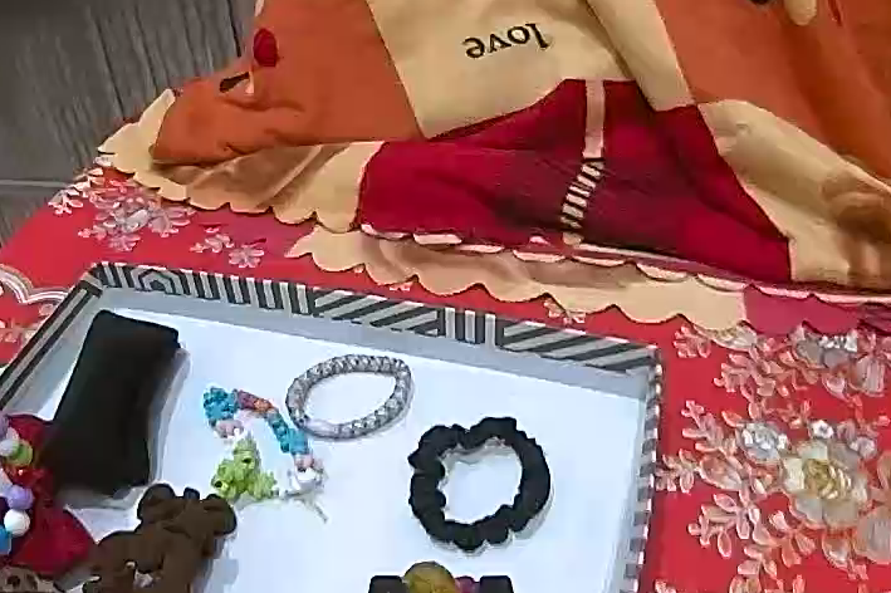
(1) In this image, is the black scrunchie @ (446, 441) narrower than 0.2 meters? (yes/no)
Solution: yes
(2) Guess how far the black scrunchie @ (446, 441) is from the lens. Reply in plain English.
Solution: It's about 0.358 meters away.
